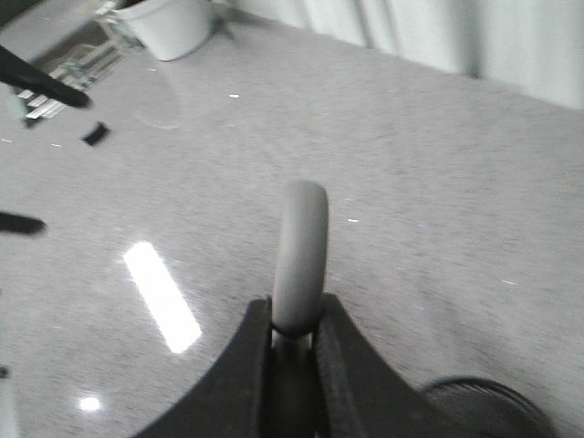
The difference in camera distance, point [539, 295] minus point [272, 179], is -8.4 in.
